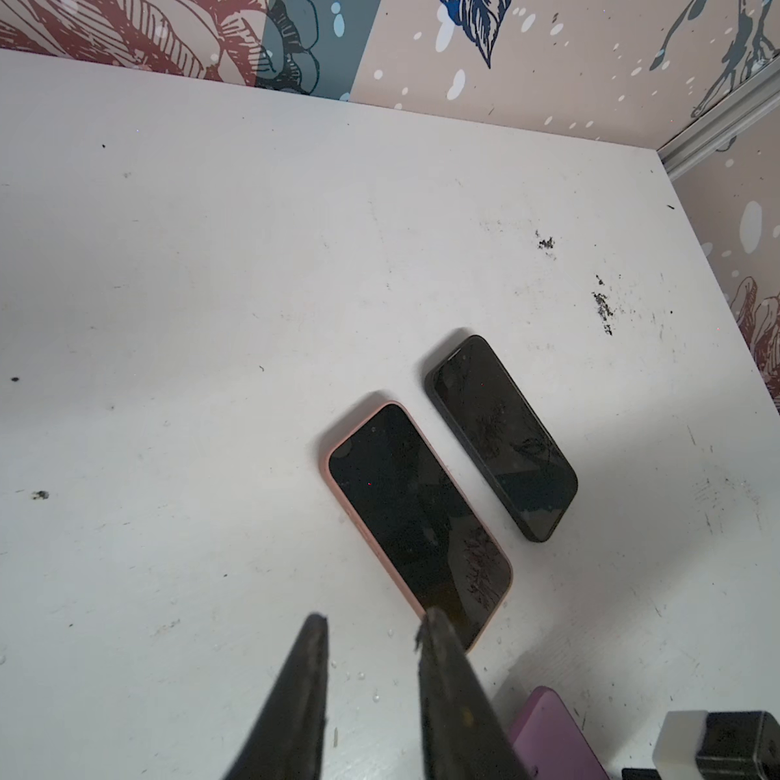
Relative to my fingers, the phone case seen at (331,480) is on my left.
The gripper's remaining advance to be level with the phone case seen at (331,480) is 155mm.
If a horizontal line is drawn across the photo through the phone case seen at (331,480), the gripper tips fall below it.
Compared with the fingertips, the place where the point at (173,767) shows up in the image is lower.
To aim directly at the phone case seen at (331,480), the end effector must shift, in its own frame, down.
